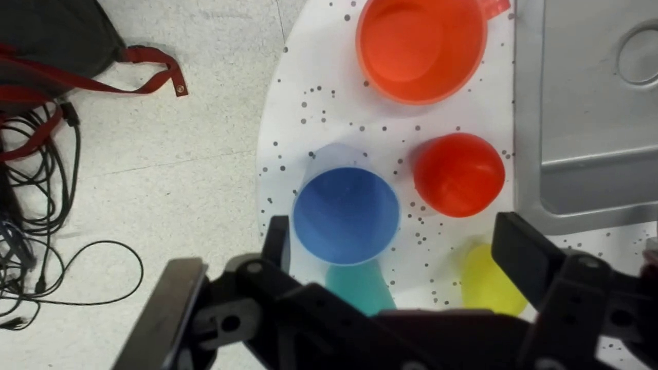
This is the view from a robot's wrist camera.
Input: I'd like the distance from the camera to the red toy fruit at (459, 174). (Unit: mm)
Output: That's 192 millimeters.
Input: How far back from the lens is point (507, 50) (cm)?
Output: 20.5 centimeters from the camera.
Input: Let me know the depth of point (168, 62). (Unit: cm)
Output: Point (168, 62) sits about 73.9 centimeters away.
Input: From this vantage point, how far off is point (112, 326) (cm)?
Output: 94.1 centimeters.
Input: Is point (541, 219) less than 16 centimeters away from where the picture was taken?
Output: no
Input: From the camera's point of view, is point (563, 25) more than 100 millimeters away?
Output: yes
